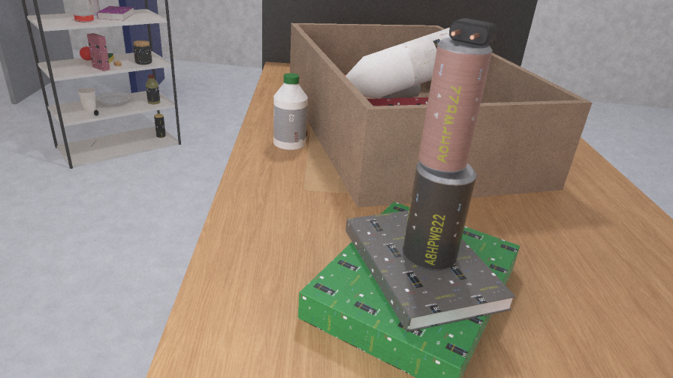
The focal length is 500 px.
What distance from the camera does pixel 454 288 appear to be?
21.91 inches

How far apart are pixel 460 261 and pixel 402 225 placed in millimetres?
95

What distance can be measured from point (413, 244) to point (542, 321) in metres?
0.195

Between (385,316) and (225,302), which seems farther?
(225,302)

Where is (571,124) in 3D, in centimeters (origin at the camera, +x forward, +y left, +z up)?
(84.6, -40.2, 11.0)

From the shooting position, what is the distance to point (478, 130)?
80.0 cm

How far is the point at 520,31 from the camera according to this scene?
1492mm

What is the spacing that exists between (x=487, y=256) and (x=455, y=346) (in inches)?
6.97

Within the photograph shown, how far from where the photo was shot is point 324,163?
3.089ft

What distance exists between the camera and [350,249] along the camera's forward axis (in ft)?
2.103

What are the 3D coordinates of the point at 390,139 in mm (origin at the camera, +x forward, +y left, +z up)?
(764, -83, 77)

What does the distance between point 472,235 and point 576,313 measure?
0.161m

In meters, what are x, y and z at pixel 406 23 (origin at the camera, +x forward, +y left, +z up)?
(1.474, -0.209, 0.493)

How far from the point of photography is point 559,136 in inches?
33.53

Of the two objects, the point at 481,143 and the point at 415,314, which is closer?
the point at 415,314

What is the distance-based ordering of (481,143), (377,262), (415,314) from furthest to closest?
(481,143) → (377,262) → (415,314)

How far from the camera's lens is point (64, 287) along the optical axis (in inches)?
70.46

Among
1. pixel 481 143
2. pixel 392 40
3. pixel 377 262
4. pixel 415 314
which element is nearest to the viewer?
pixel 415 314

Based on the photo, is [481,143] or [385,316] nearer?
[385,316]

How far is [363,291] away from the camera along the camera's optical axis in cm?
57.2

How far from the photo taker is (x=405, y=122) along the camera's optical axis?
0.756 metres

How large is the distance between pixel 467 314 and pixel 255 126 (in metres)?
0.681

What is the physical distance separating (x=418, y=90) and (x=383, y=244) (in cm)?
73.0
